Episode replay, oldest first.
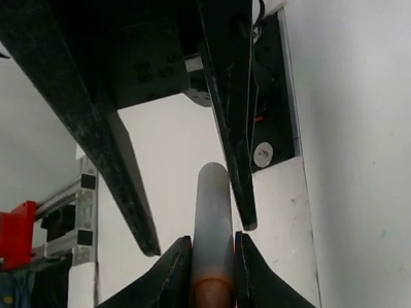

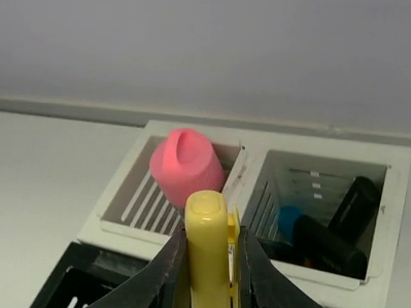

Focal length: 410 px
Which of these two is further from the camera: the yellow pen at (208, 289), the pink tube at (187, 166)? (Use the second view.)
The pink tube.
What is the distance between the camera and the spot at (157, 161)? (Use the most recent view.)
25.2 centimetres.
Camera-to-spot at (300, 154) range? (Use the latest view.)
25.6 centimetres.
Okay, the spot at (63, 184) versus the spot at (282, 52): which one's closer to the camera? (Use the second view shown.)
The spot at (282, 52).
